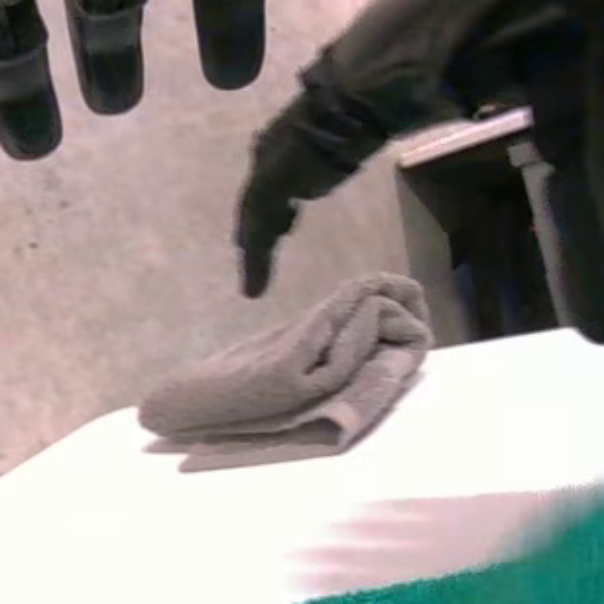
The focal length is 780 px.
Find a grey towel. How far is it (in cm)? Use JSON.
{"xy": [302, 388], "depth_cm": 50.9}
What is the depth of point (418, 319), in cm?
57.2
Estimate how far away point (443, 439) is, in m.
0.469
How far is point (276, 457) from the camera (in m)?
0.537
